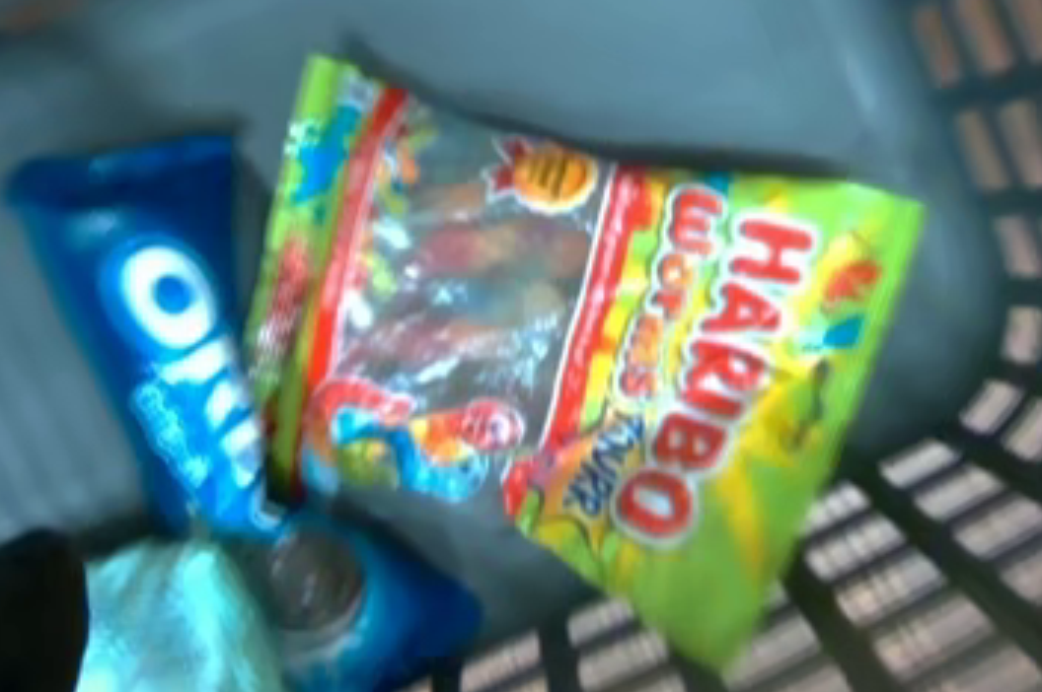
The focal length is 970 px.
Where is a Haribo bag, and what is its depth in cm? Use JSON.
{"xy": [566, 332], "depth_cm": 28.3}
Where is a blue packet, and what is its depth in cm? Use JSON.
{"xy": [125, 211], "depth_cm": 26.6}
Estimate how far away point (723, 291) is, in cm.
27.6
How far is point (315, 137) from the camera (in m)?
0.288
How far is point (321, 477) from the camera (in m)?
0.288
